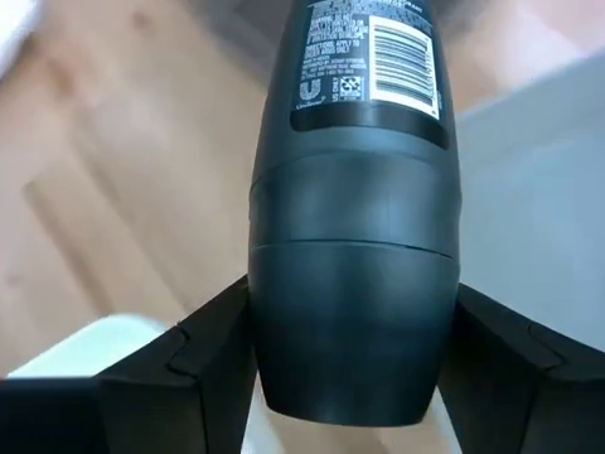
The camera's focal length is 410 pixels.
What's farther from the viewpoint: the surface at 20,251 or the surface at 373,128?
surface at 20,251
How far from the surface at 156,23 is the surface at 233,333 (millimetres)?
264
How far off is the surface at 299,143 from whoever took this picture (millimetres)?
75
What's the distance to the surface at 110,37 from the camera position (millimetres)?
275
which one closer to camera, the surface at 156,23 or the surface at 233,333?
surface at 233,333
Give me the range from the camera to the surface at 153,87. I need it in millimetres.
263
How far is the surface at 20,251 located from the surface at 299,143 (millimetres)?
251
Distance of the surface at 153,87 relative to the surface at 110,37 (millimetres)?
52
